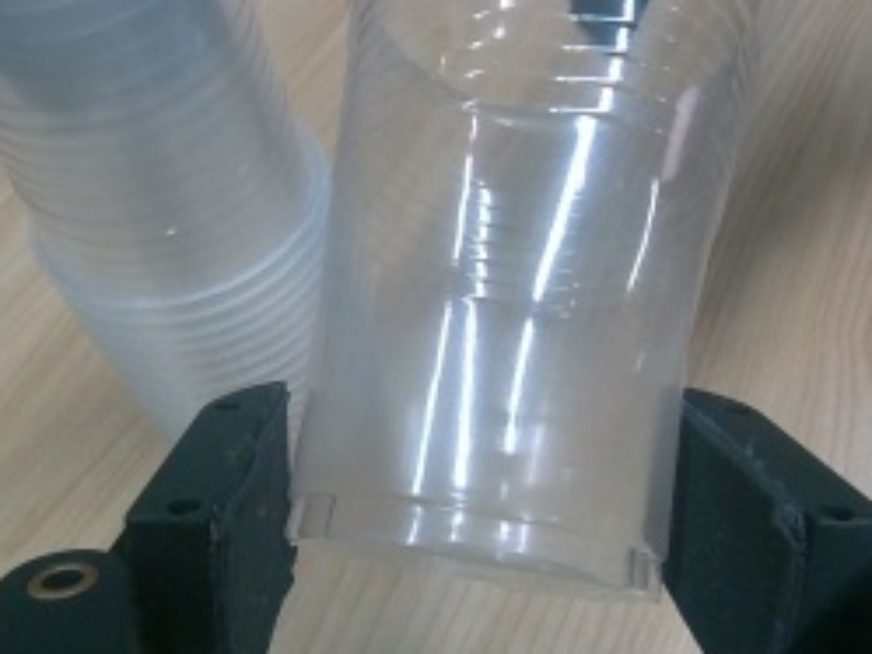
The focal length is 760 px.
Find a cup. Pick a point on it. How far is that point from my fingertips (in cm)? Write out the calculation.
Where the fingertips would meet: pixel (467, 470), depth ≈ 11.4 cm
Cup: pixel (544, 113), depth ≈ 8.2 cm
Ahead = object depth − fingertip depth = 8.2 − 11.4 = -3.2 cm
Right of the fingertips ≈ 0.6 cm
Down from the fingertips ≈ -4.0 cm
Distance = √(ahead² + right² + down²) = √((-3.2)² + 0.6² + (-4.0)²) = 5.2 cm
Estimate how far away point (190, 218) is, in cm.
15.1
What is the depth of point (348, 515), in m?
0.084
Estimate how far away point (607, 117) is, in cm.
8.2
